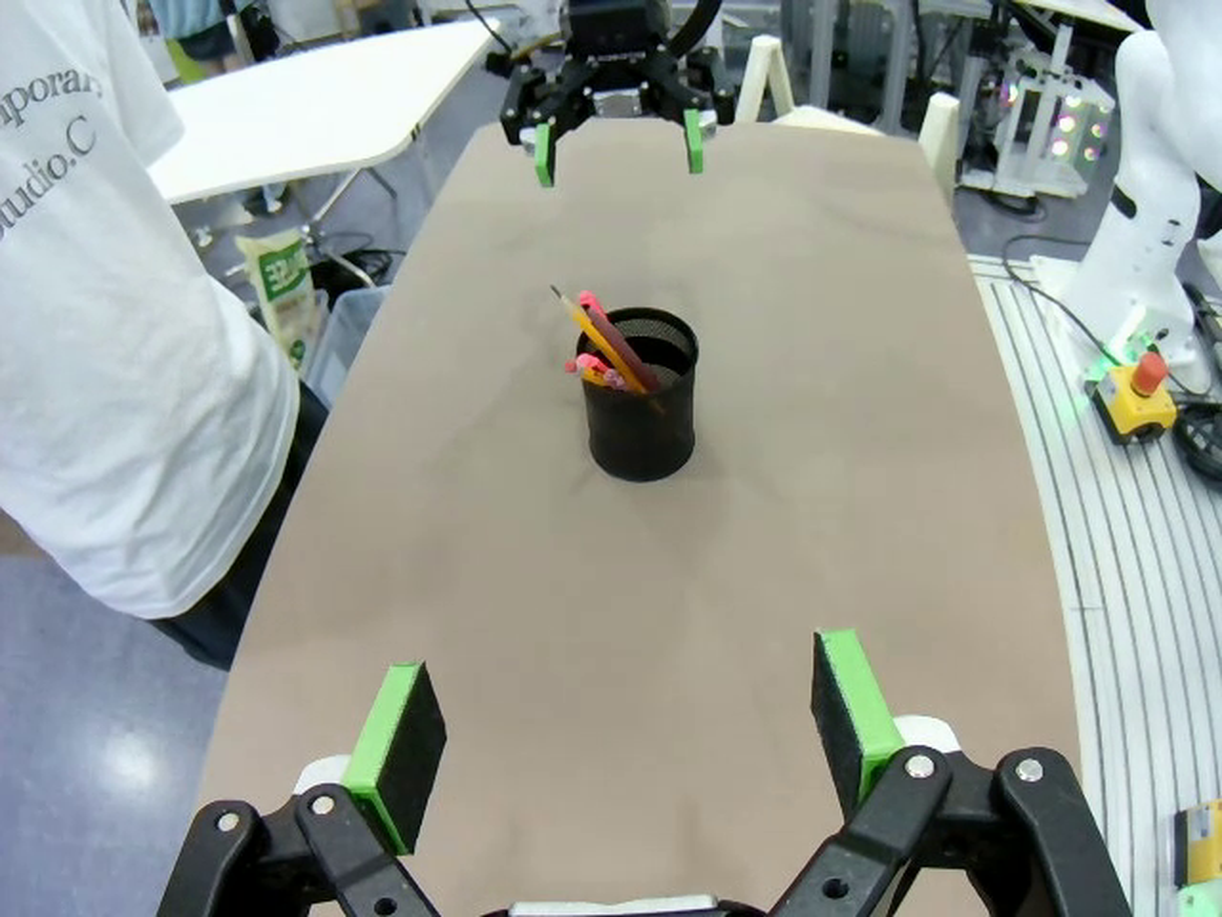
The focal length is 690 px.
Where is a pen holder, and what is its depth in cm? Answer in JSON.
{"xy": [642, 434], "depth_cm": 47.4}
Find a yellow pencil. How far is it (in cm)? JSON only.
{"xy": [631, 373], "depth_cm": 44.4}
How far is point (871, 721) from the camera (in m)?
0.11
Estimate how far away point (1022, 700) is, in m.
0.39
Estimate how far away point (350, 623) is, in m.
0.47
